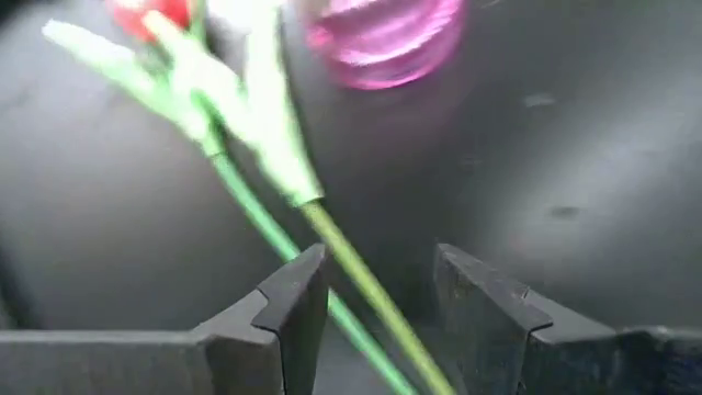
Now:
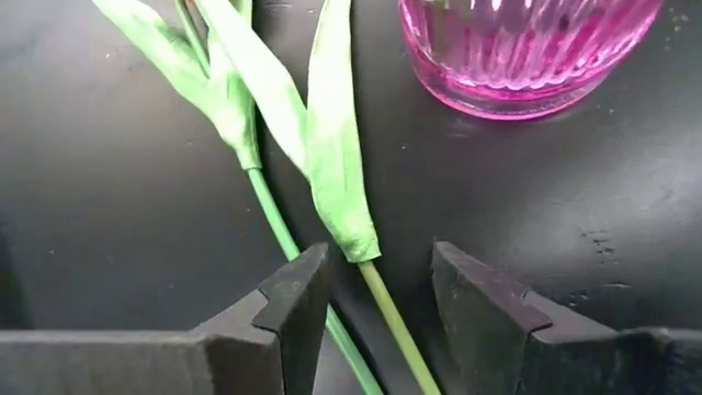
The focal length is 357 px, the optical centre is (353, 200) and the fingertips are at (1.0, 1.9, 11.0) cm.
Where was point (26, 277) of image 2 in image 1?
[35, 284]
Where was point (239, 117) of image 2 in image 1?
[202, 118]
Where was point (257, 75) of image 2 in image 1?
[210, 81]
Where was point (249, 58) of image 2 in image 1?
[203, 69]
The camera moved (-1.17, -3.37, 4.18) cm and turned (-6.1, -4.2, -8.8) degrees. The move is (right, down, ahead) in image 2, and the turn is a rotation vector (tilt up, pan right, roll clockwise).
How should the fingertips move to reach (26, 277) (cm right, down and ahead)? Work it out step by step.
Match in image 1: (35, 284)
Lens distortion: small
With the camera's turn undone = (35, 284) rotated by (6.1, 4.2, 8.8) degrees = (77, 197)
Shift in y = 197 - 277 = -80 px
Pixels from centre = 197 - 200 = -3 px
Depth = (focal length * move down - pixels from centre * move ahead) / shift = (357 * (-3.37) - (-3) * 4.18) / (-80) = (-1203.09 - (-12.54)) / (-80) = -1190.55 / (-80) = 14.9 cm
Right of the camera ~ -13.8 cm
Down from the camera ~ 3.2 cm
Offset = (right, down, depth) - fingertips = (-13.8, 3.2, 14.9) - (1.0, 1.9, 11.0) = (-14.8, 1.3, 3.9) cm
Between the fingers? no
